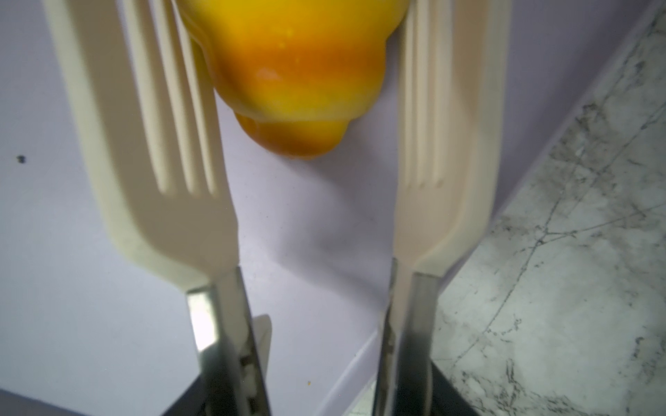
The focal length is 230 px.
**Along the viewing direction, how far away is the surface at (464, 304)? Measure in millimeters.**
135 millimeters

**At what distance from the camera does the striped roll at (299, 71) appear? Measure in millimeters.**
59 millimeters

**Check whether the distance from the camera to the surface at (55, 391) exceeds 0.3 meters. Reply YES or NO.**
NO

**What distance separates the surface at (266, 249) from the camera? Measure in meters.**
0.116 meters

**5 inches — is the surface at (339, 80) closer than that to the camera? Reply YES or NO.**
YES

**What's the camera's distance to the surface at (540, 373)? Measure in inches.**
6.1 inches

